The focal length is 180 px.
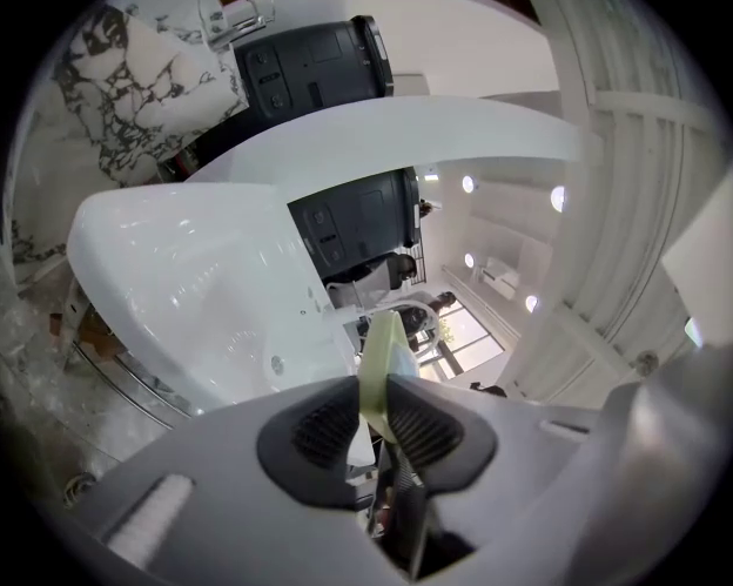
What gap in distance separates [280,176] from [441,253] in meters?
6.69

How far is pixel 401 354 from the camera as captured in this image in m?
0.13

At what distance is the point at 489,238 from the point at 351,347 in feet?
20.31

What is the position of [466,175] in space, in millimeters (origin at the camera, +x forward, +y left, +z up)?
(4428, -3080, 3615)

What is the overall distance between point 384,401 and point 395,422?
1.5cm

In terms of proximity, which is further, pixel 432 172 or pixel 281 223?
pixel 432 172

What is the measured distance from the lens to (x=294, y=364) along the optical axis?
54.9 cm

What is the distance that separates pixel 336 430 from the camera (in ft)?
0.29

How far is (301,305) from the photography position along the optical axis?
49.0 centimetres

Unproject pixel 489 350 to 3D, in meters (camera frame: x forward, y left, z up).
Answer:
(4.895, -3.942, -1.857)

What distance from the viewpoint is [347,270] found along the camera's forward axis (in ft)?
4.66

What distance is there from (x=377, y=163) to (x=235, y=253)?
0.43 meters

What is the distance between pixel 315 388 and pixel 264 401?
0.091ft

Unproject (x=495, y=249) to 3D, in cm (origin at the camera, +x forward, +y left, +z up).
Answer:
(487.9, -412.2, 139.6)

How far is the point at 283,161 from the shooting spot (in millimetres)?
383

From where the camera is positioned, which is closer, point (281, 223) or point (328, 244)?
point (281, 223)

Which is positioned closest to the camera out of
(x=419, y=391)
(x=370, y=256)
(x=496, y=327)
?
(x=419, y=391)

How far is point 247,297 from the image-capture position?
37.1cm

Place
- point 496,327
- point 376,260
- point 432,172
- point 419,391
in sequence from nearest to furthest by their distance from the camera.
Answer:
point 419,391 → point 376,260 → point 432,172 → point 496,327

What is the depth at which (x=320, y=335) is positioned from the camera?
564 millimetres

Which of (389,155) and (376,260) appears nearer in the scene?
(389,155)

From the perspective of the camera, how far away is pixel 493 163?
3.63 metres

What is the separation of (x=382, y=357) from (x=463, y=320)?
6.89m
